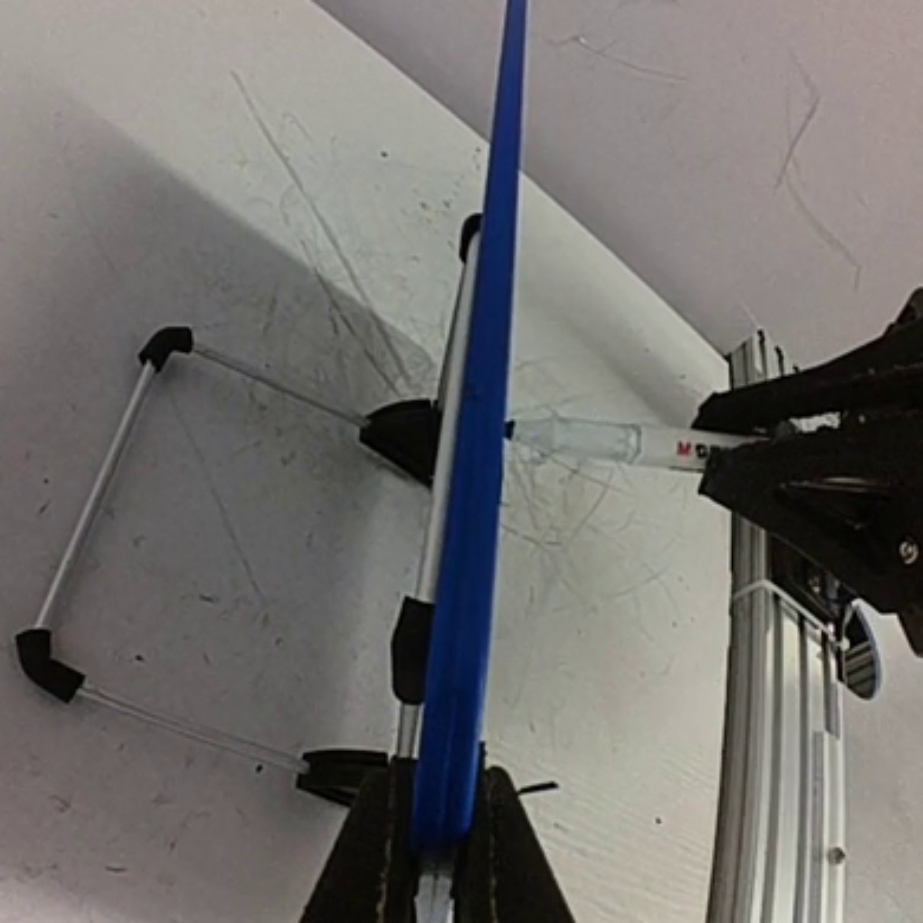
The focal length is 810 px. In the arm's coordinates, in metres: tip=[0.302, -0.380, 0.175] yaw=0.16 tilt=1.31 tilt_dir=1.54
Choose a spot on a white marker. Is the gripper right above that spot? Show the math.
White marker: at (640, 446)
Spot straight below the gripper: (112, 901)
Error right in the picture ≈ 0.054 m
Error up in the picture ≈ 0.088 m
Picture right, in the arm's axes = (cos(yaw), sin(yaw)) = (cos(0.16), sin(0.16)) = (0.987, 0.159)
Picture up, in the arm's axes = (-sin(yaw), cos(yaw)) = (-0.159, 0.987)
Move = error right × picture right + error up × picture up = 0.054 × (0.987, 0.159) + 0.088 × (-0.159, 0.987) = (0.039, 0.095) m
Goal = tip + move = (0.302, -0.380) + (0.039, 0.095) = (0.341, -0.285) m
Distance to move = √(0.039² + 0.095²) = 0.103 m
Lined up (within 0.02 m)? 0.103 ≥ 0.02, so no
